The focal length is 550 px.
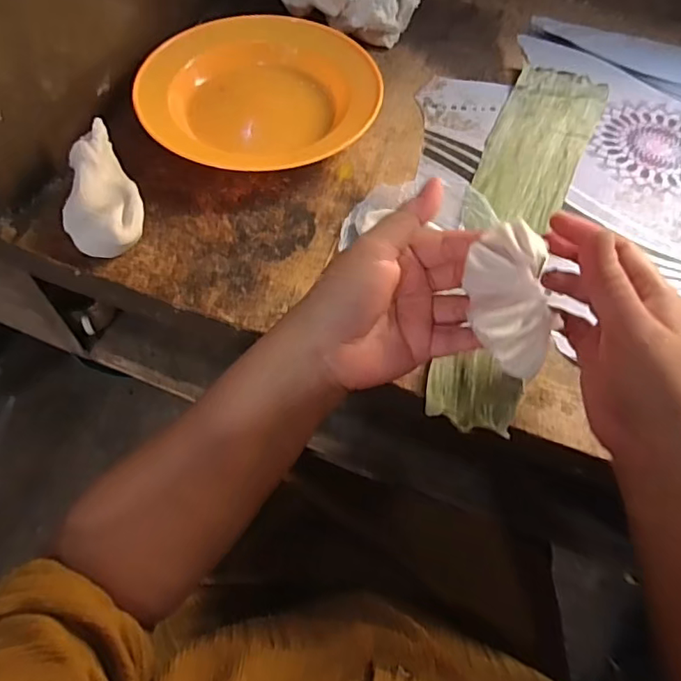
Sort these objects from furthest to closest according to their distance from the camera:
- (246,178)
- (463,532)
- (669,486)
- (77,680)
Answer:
1. (463,532)
2. (246,178)
3. (669,486)
4. (77,680)

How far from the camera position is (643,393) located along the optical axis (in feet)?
0.88

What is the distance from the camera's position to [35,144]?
41.0cm

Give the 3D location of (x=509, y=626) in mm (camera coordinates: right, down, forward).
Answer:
(166, 279, 604)

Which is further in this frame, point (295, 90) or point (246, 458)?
point (295, 90)

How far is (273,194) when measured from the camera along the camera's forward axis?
1.471ft

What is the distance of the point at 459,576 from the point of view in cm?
62.4

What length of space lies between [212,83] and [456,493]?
1.642 feet

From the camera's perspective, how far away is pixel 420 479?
645mm

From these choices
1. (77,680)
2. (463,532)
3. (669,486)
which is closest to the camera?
(77,680)

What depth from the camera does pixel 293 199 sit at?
1.470 feet

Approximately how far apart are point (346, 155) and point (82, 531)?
35.2 centimetres

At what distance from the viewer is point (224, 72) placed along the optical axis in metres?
0.48

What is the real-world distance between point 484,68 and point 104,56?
1.223 feet

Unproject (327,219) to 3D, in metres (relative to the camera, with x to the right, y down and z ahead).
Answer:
(-0.012, -0.102, 0.439)

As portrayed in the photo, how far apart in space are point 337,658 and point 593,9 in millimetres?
699

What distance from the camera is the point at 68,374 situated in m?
1.10

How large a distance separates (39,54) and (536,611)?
26.91 inches

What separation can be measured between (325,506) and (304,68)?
455 millimetres

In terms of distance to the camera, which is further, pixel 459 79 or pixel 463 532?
pixel 463 532

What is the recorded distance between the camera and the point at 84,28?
40.7 centimetres

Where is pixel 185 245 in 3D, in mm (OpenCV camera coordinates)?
(-123, -77, 417)

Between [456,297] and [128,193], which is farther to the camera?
[128,193]
